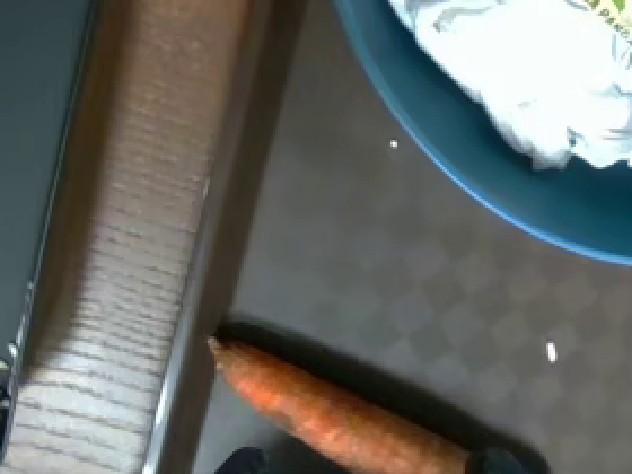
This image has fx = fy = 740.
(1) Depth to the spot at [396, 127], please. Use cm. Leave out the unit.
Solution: 22
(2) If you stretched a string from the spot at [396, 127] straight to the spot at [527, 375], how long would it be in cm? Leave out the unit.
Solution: 9
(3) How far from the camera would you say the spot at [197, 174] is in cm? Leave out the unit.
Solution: 22
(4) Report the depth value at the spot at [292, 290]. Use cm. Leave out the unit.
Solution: 23
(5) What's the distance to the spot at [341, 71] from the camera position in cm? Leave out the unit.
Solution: 22
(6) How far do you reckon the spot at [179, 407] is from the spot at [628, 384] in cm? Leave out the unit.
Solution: 15
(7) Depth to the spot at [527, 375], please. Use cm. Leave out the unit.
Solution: 24
